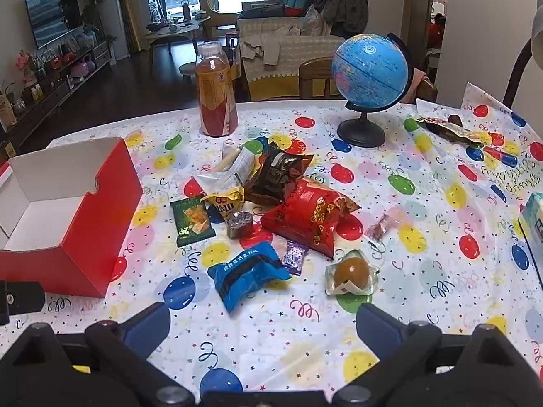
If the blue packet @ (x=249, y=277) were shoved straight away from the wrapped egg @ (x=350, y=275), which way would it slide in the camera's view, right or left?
left
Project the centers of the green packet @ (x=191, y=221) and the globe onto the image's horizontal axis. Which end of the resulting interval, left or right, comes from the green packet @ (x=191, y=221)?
left
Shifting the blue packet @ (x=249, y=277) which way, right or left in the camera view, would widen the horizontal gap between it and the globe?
left
